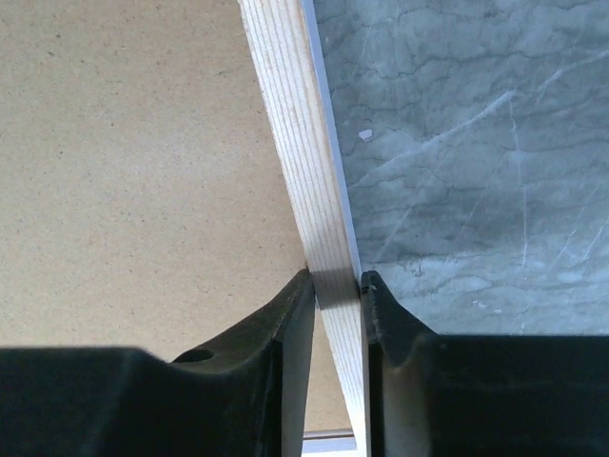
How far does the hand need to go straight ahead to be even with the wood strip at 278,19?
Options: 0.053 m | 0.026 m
0.026 m
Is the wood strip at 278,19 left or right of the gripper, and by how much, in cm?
1.4 cm left.
